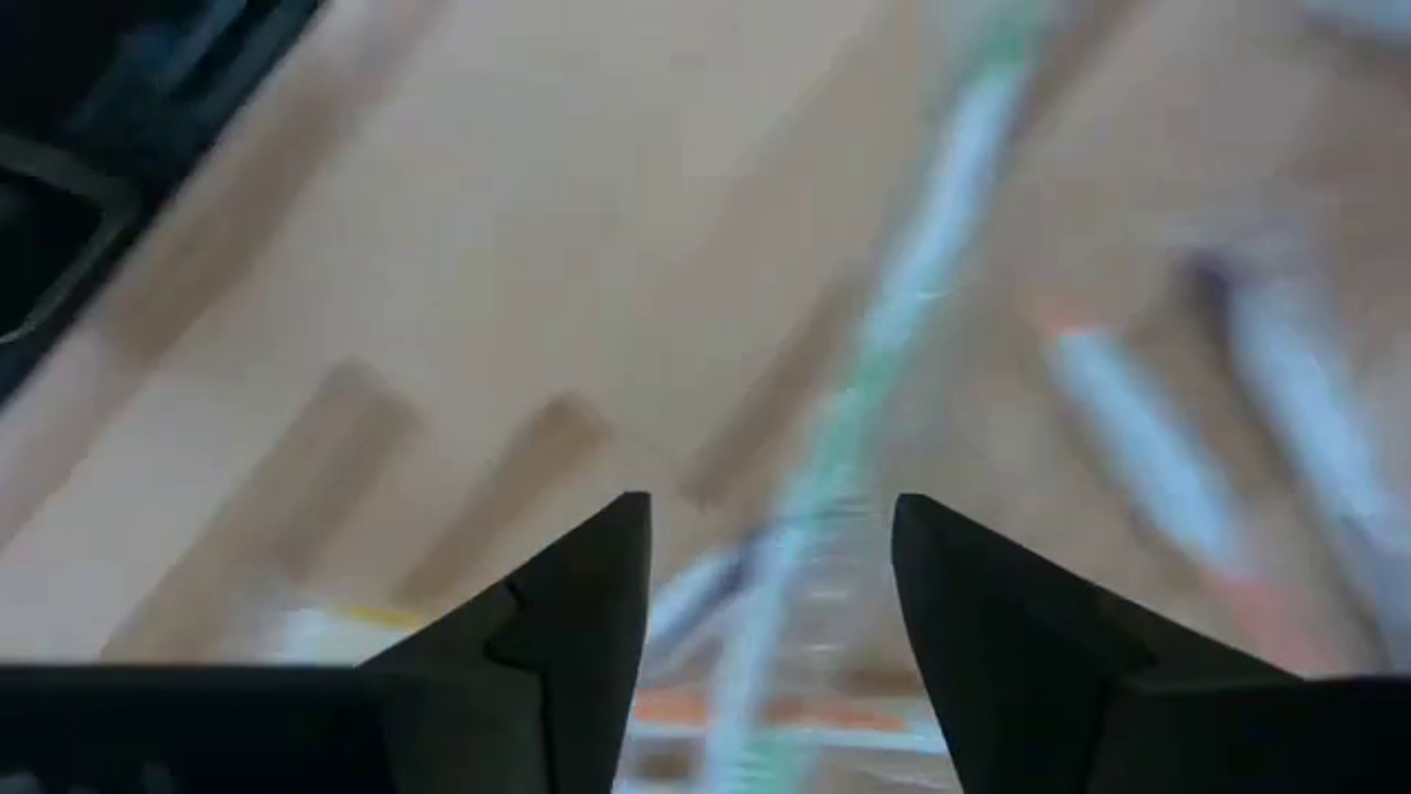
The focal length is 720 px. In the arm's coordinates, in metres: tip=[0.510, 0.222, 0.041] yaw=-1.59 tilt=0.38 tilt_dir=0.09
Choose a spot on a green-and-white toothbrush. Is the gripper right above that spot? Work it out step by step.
Green-and-white toothbrush: at (882, 353)
Where the gripper would land: (763, 488)
Error right in the image: about 0.026 m
Error up in the image: about 0.030 m
Image right, in the arm's axes = (cos(yaw), sin(yaw)) = (cos(-1.59), sin(-1.59)) = (-0.019, -1.000)
Image up, in the arm's axes = (-sin(yaw), cos(yaw)) = (1.000, -0.019)
Move = error right * image right + error up * image up = 0.026 * (-0.019, -1.000) + 0.030 * (1.000, -0.019) = (0.030, -0.027) m
Target = tip + move = (0.510, 0.222) + (0.030, -0.027) = (0.540, 0.195) m
Distance to move = sqrt(0.030^2 + (-0.027)^2) = 0.040 m
Lined up (within 0.02 m)? 0.040 >= 0.02, so no
